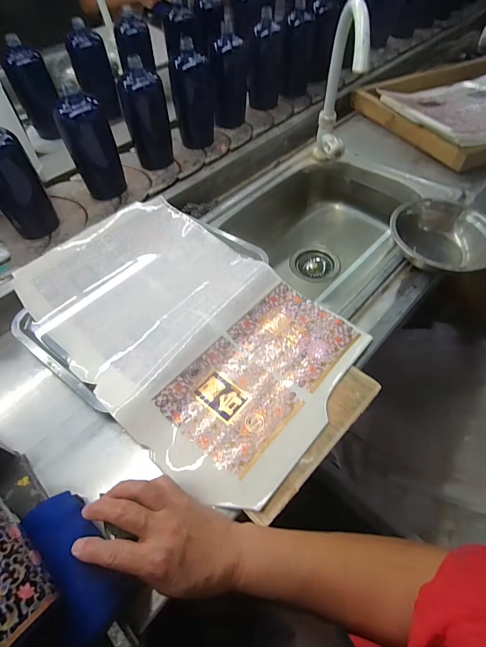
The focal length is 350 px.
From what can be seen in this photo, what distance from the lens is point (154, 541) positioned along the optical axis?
0.983 ft

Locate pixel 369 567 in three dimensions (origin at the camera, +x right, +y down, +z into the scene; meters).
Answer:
(0.108, 0.209, 0.299)

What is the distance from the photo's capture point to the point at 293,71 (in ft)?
2.954

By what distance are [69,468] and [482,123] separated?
3.302 ft

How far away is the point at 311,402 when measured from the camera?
0.437 metres

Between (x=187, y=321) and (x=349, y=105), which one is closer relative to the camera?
(x=187, y=321)

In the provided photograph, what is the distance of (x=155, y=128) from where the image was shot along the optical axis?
2.303 ft

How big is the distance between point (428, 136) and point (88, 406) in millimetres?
864

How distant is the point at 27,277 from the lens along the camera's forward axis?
548mm

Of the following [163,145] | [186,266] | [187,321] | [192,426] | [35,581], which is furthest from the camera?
[163,145]

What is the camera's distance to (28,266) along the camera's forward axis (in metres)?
0.562

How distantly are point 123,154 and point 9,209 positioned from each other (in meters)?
0.291

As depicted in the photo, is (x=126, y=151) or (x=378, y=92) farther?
(x=378, y=92)

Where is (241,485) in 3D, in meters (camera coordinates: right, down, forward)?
(-0.002, 0.179, 0.385)

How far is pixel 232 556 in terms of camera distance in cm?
31.6

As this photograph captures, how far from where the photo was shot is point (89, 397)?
44.2cm

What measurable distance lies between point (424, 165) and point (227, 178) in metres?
0.432

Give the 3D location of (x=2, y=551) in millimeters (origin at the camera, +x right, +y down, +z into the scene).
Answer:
(-188, 177, 272)

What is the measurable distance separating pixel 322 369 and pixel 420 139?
2.141ft

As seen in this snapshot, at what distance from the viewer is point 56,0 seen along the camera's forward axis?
1371 mm

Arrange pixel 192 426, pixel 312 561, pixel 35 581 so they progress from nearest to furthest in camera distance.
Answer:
pixel 35 581 < pixel 312 561 < pixel 192 426

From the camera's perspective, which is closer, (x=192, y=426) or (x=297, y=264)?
(x=192, y=426)

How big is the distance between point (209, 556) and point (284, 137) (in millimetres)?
841
